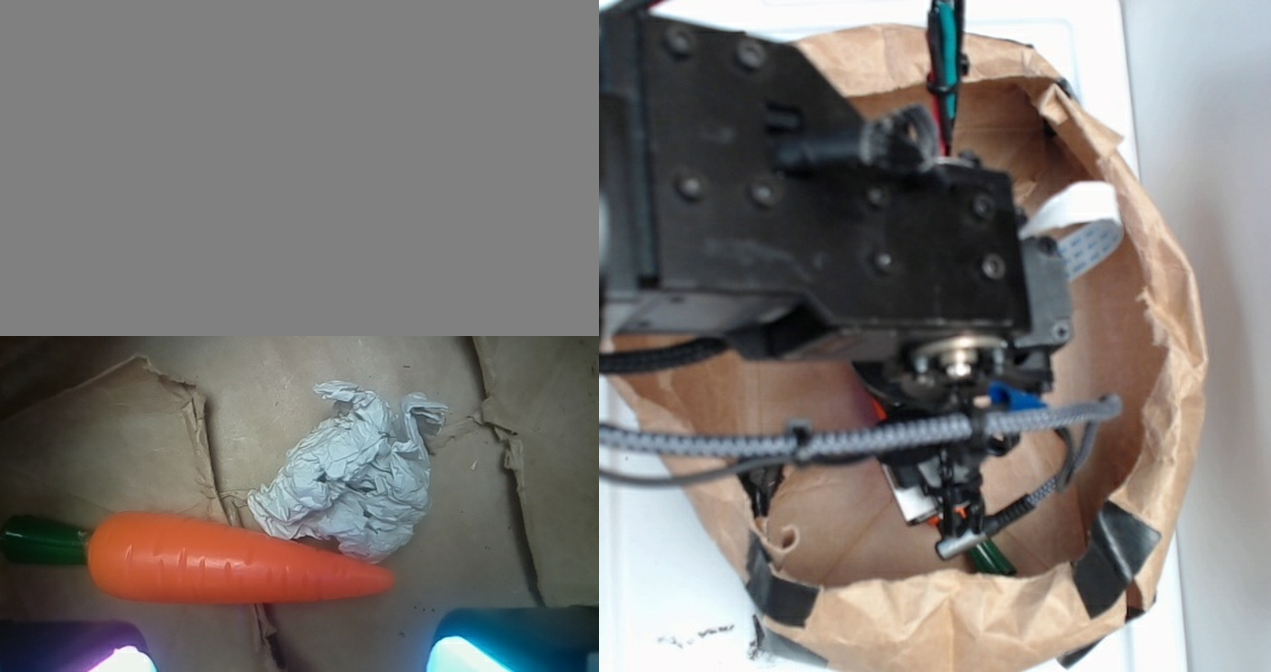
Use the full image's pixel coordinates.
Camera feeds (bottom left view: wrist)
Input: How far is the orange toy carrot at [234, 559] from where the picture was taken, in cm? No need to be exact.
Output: Somewhere near 10 cm.
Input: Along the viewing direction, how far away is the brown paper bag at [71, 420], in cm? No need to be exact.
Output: 12 cm.
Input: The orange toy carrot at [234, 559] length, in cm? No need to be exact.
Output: That's around 13 cm.
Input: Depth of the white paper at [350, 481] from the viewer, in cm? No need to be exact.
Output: The white paper at [350, 481] sits about 10 cm away.
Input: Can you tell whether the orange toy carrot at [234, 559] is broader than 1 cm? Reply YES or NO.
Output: YES.
